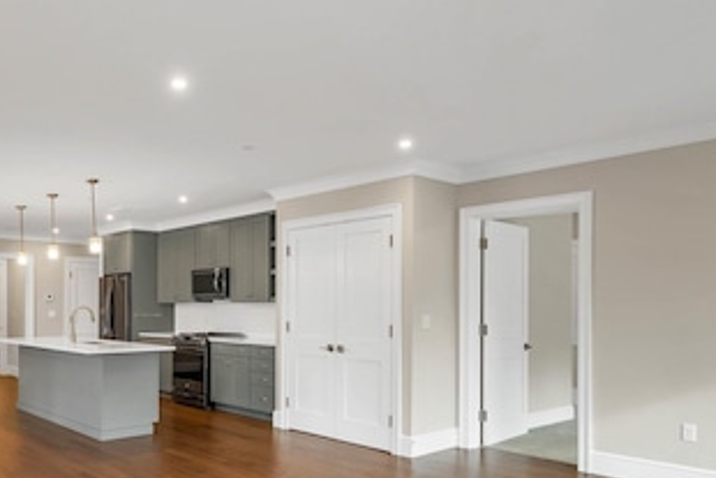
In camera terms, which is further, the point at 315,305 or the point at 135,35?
the point at 315,305

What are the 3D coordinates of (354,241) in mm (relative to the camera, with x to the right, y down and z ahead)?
(-96, 44, 6050)

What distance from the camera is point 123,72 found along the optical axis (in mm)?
3147

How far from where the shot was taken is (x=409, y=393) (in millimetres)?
5494

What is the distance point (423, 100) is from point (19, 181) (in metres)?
3.96

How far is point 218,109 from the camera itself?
12.8 feet

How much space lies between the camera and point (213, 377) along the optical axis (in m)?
7.39

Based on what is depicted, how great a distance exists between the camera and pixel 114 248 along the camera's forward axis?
346 inches

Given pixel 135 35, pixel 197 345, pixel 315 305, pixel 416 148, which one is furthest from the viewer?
pixel 197 345

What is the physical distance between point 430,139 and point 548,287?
3.37 m

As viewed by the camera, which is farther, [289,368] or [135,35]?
[289,368]

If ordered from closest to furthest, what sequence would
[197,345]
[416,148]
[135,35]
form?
1. [135,35]
2. [416,148]
3. [197,345]

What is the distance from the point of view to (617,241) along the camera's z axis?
528 centimetres

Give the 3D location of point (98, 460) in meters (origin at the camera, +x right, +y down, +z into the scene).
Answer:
(-2.16, 1.86, 4.56)

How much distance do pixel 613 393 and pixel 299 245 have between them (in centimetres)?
307

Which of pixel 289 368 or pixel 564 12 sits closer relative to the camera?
pixel 564 12

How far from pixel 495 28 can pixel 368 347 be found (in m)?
3.41

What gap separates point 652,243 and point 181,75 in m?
3.70

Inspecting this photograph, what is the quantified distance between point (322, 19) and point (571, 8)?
104 cm

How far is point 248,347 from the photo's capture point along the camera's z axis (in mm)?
6989

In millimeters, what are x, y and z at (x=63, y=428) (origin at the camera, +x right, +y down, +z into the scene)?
(-3090, 1997, 5700)

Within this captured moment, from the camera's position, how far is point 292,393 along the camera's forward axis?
6428 mm

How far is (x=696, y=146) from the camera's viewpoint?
16.6ft
